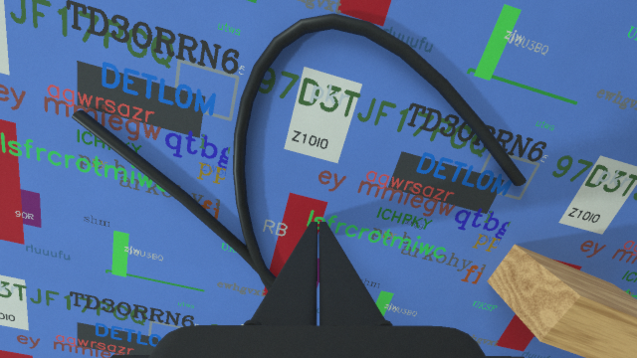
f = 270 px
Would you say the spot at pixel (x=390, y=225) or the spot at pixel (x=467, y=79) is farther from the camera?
spot at pixel (x=390, y=225)
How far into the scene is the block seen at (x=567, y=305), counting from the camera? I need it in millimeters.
130
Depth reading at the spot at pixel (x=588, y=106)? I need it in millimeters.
143
